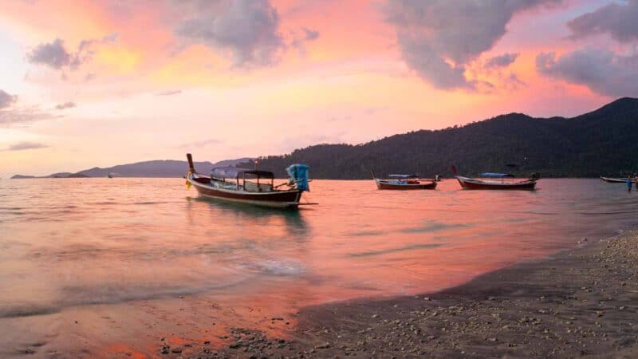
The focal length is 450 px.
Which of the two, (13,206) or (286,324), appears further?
(13,206)

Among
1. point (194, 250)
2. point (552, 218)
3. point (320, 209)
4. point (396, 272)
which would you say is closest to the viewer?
point (396, 272)

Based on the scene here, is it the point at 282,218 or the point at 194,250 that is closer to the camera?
the point at 194,250

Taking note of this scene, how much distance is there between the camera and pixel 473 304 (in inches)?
366

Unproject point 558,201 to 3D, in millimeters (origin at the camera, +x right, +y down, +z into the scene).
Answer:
(29997, 2745, 56688)

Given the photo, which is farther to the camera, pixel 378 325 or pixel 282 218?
pixel 282 218

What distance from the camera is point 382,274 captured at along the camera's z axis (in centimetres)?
1409

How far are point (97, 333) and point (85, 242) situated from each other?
17.6 metres

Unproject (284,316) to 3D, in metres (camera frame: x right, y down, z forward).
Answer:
(-0.71, 2.79, 9.25)

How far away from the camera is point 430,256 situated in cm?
1769

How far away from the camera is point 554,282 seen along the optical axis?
430 inches

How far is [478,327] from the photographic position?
7.49 m

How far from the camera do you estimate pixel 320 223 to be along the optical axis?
34219 millimetres

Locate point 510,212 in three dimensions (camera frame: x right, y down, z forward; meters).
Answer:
(17.32, 2.99, 40.91)

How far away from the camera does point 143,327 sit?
8.88 metres

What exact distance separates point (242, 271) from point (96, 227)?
69.2 feet

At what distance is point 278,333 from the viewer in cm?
796

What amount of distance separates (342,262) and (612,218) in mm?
24554

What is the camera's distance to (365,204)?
185 ft

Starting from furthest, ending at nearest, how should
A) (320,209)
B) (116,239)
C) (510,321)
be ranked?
(320,209), (116,239), (510,321)

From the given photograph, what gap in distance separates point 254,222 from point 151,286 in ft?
71.0

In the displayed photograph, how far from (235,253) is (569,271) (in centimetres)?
1337

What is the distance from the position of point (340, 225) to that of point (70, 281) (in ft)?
68.3
